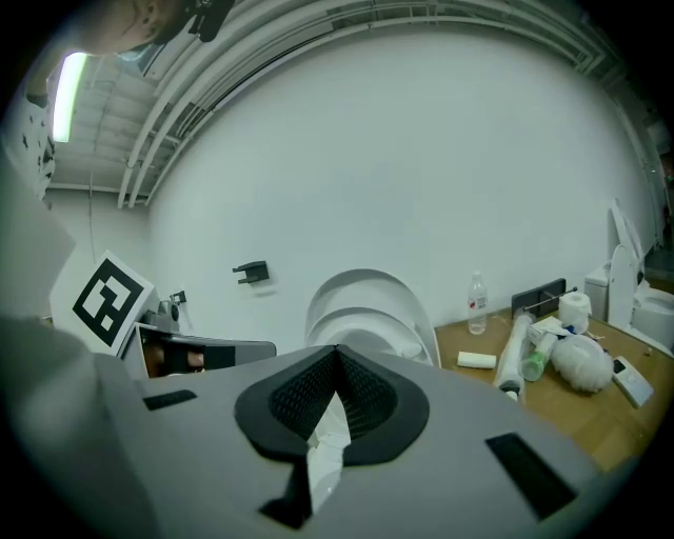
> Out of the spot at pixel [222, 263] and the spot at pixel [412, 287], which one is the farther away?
the spot at pixel [222, 263]
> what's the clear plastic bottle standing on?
the brown tabletop
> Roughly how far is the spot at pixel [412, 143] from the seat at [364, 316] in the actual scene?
70.4cm
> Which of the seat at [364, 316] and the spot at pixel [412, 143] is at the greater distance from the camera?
the spot at pixel [412, 143]
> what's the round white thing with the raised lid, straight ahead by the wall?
a toilet
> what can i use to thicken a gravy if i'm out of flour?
a cornstarch slurry
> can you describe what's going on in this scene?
a gripper is holding something thin and white in front of a toilet with its lid up against a plain pale wall. to the right there's a brown table with assorted bits and pieces on it, and another white toilet beyond it. pipes run along the ceiling, and a black and white square marker shows on the left.
